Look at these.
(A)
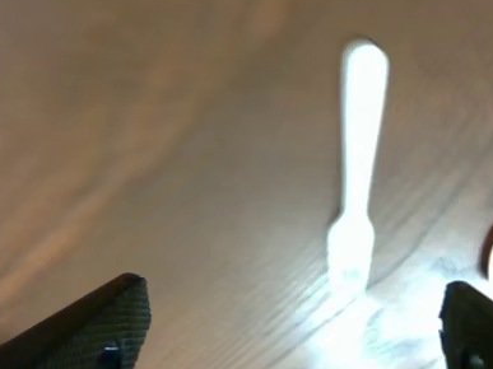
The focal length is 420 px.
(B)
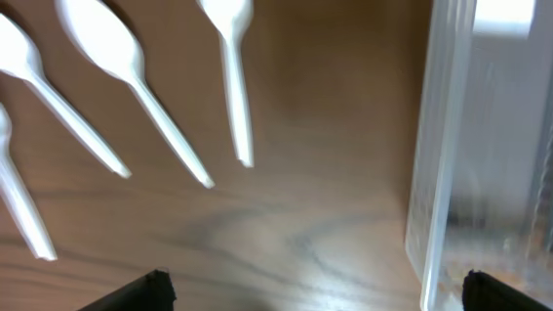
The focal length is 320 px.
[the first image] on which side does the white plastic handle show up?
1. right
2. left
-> 1
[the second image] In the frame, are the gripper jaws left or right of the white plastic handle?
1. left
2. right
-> 2
